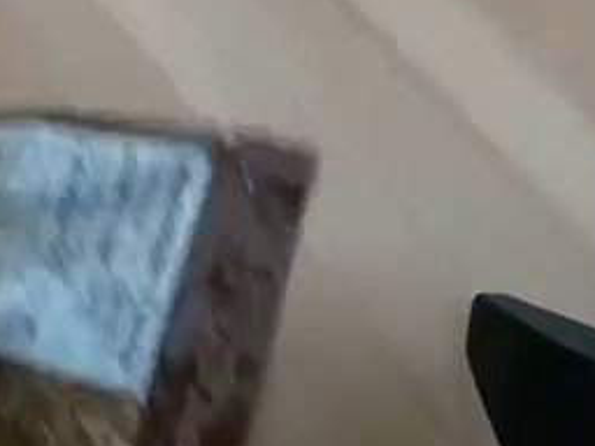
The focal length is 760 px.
Where along the depth axis is the spot at (287, 437), counting from the camera?
1. 0.230 m 2. 0.124 m 3. 0.067 m 4. 0.036 m
Answer: 2
Distance of the spot at (398, 305) relative to the spot at (98, 386)?
1. 0.049 m 2. 0.143 m 3. 0.029 m 4. 0.084 m
Answer: 1
Now determine: the spot at (242, 219) or the spot at (547, 416), which is farther from the camera?
1. the spot at (242, 219) 2. the spot at (547, 416)
Answer: 1
At what distance from the camera does the spot at (398, 305) appear?
1. 0.209 m 2. 0.126 m
Answer: 2
Now find how far the spot at (242, 219) is from the spot at (407, 24).
1. 0.044 m 2. 0.009 m 3. 0.004 m 4. 0.020 m
Answer: 1
